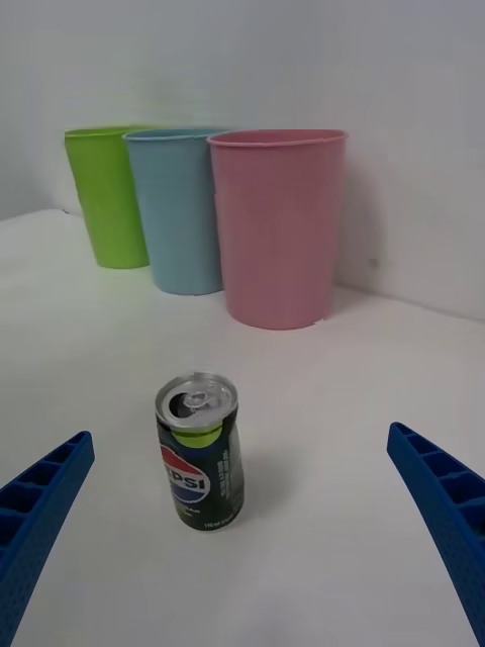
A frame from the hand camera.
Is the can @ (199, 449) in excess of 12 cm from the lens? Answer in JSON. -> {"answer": true}
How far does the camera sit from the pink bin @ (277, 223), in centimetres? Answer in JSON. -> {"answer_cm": 44.1}
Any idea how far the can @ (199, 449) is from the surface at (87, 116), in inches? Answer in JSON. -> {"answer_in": 33.8}
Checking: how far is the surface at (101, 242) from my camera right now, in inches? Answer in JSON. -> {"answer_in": 27.5}
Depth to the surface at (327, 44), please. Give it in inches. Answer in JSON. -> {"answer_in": 18.9}
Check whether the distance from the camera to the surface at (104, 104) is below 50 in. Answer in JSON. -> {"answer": true}
